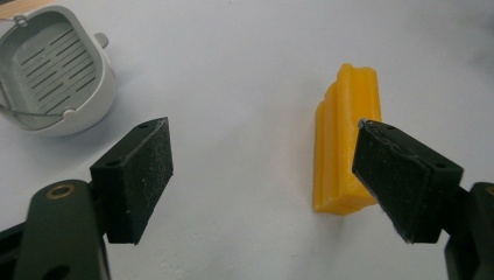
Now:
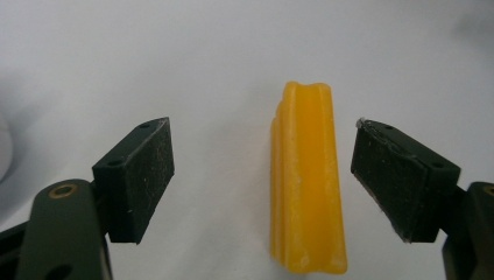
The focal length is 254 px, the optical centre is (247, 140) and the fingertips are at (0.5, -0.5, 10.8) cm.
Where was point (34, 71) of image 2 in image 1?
[129, 47]
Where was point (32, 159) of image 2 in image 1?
[119, 111]
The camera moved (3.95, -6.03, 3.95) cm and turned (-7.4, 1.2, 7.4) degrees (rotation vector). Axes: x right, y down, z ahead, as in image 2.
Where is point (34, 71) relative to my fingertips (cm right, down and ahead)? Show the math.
Match in image 1: (129, 47)
Lens distortion: small
Corrected for the turn = (129, 47) rotated by (7.4, -1.2, -7.4) degrees = (102, 24)
Shift in x = 102 - 34 = 68 px
Pixels from centre = 102 - 247 = -145 px
Depth = (focal length × move right - pixels from centre × move ahead) / shift = (254 × 3.95 - (-145) × 3.95) / 68 = (1003.3 - (-572.75)) / 68 = 1576.05 / 68 = 23.2 cm
Right of the camera ≈ -19.7 cm
Down from the camera ≈ -6.3 cm
Offset = (right, down, depth) - fingertips = (-19.7, -6.3, 23.2) - (0.5, -0.5, 10.8) = (-20.2, -5.8, 12.4) cm
Between the fingers? no
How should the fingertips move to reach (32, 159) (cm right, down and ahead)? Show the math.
Match in image 1: (119, 111)
Lens distortion: small
Corrected for the turn = (119, 111) rotated by (7.4, -1.2, -7.4) degrees = (105, 94)
Shift in x = 105 - 32 = 73 px
Pixels from centre = 105 - 247 = -142 px
Depth = (focal length × move right - pixels from centre × move ahead) / shift = (254 × 3.95 - (-142) × 3.95) / 73 = (1003.3 - (-560.9)) / 73 = 1564.2 / 73 = 21.4 cm
Right of the camera ≈ -18.4 cm
Down from the camera ≈ 1.6 cm
Offset = (right, down, depth) - fingertips = (-18.4, 1.6, 21.4) - (0.5, -0.5, 10.8) = (-18.9, 2.1, 10.6) cm
Between the fingers? no
